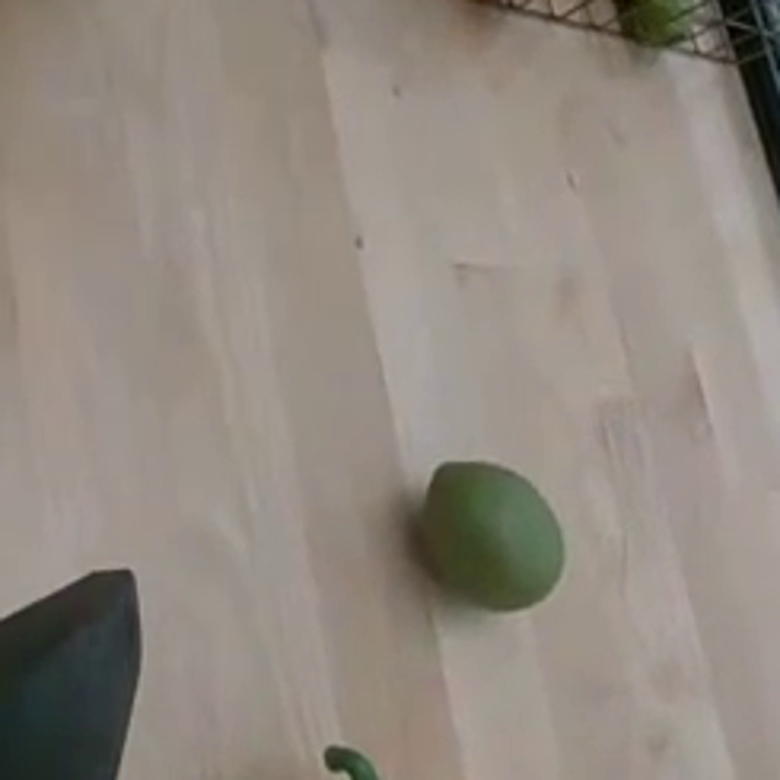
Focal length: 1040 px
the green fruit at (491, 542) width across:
2.1 in
